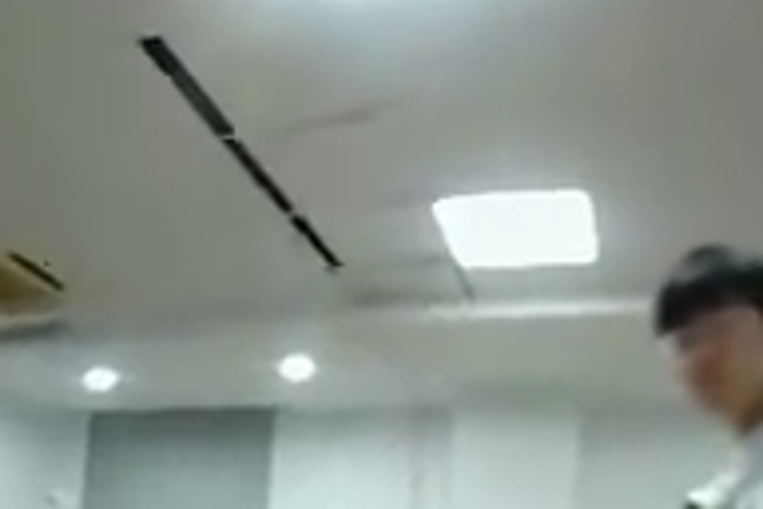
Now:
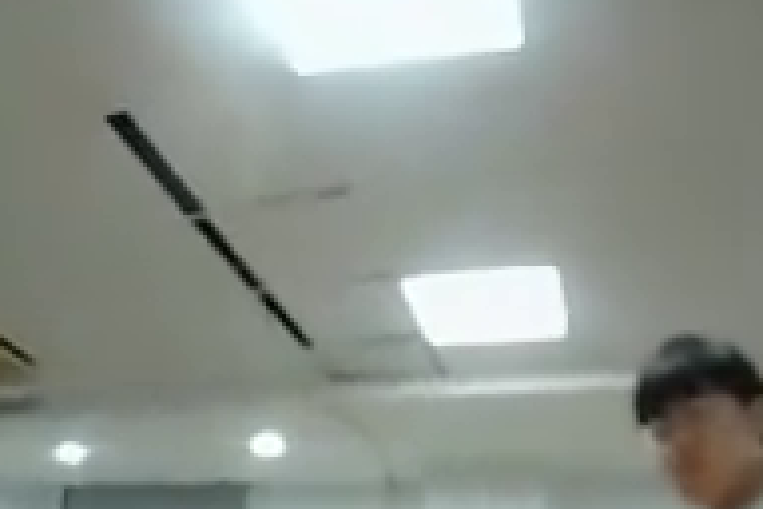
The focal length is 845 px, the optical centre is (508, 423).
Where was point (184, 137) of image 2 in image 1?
[215, 60]
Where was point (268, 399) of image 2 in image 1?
[297, 322]
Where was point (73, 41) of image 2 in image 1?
out of view
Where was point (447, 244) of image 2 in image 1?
[477, 168]
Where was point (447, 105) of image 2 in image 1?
[478, 28]
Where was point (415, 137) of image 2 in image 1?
[446, 59]
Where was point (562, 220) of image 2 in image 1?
[593, 147]
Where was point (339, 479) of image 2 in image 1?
[368, 402]
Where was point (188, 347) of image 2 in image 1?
[218, 271]
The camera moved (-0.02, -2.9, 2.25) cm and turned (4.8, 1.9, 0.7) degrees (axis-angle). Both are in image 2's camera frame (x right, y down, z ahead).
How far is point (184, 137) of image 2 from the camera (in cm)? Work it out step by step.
Same point in image 1: (215, 60)
Lens distortion: too large to triangulate
Depth: about 225.8 cm
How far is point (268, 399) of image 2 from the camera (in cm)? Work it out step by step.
Same point in image 1: (297, 322)
Lens distortion: small
Corrected for the turn = (297, 322) rotated by (-4.8, -1.9, -0.7) degrees = (268, 395)
Shift in y = 395 - 399 = -4 px, too small to triangulate
Depth: about 419.2 cm
